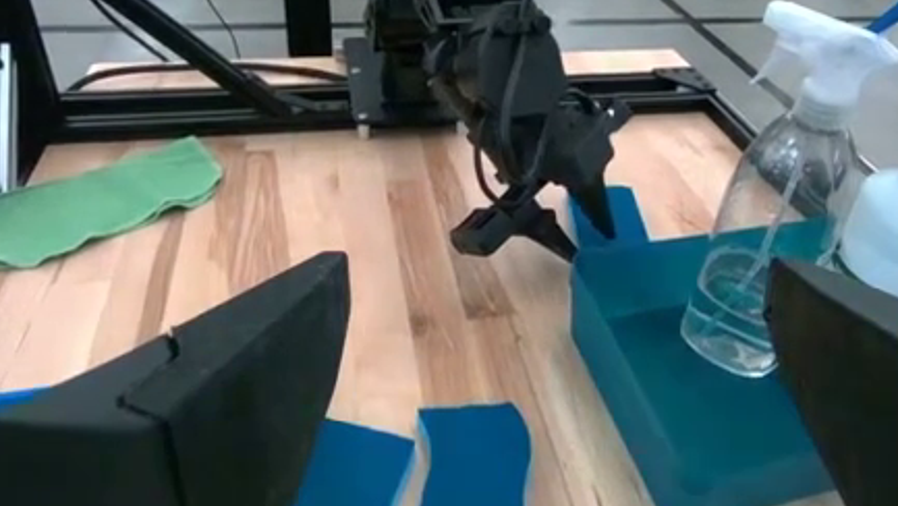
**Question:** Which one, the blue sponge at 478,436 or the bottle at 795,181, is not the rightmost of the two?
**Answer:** The blue sponge

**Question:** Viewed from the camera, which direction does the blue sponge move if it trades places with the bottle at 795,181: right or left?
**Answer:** Right

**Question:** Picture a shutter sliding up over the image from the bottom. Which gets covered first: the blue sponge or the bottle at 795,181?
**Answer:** The blue sponge

